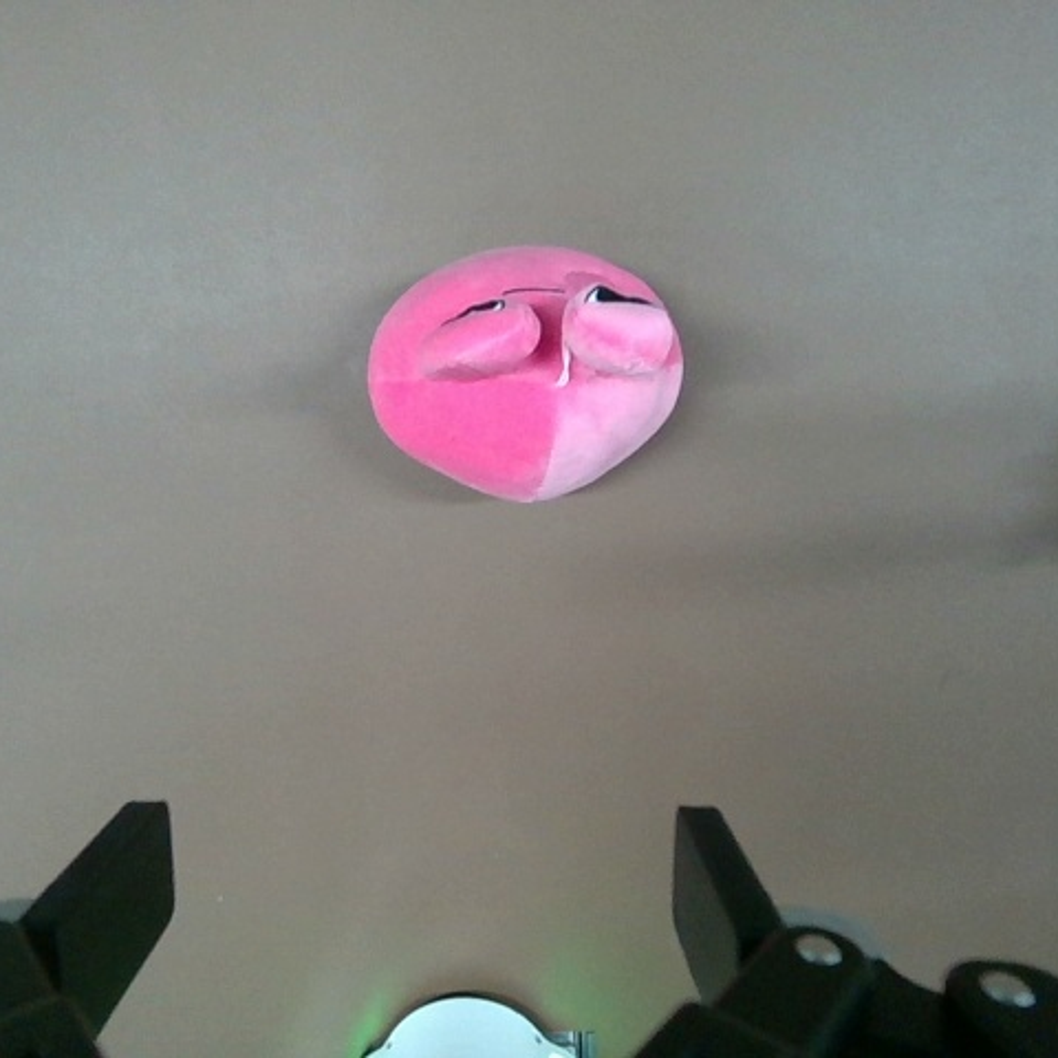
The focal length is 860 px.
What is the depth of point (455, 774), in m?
0.664
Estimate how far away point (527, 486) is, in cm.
49.1
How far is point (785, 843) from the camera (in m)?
0.667
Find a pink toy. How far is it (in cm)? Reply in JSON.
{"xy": [527, 362], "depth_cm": 45.3}
